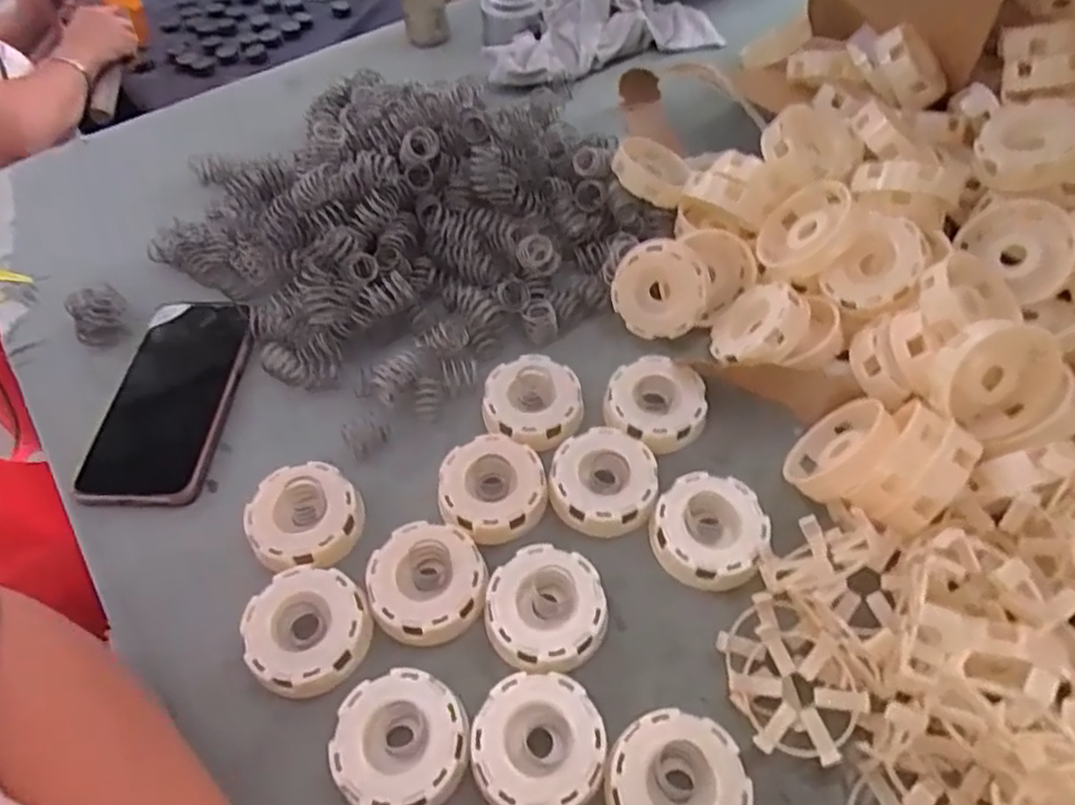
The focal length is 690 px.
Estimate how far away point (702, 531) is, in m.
0.401
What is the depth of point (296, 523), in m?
0.408
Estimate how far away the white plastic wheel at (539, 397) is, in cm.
46.4
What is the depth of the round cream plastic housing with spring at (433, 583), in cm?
39.5
